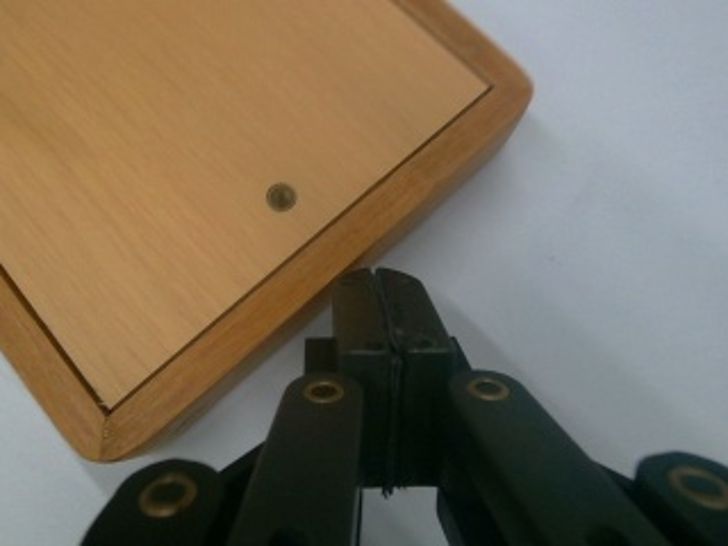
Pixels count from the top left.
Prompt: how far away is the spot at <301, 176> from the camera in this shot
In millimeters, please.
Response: The camera is 105 millimeters from the spot at <301, 176>.

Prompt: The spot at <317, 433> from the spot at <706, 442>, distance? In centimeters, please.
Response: Roughly 9.8 centimeters.

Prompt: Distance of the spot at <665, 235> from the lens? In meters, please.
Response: 0.125 meters, roughly.

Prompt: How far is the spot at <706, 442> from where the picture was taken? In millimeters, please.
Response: The camera is 115 millimeters from the spot at <706, 442>.

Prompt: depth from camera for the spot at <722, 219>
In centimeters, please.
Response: The depth is 12.7 centimeters.

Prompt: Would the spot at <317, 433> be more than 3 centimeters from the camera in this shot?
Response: yes

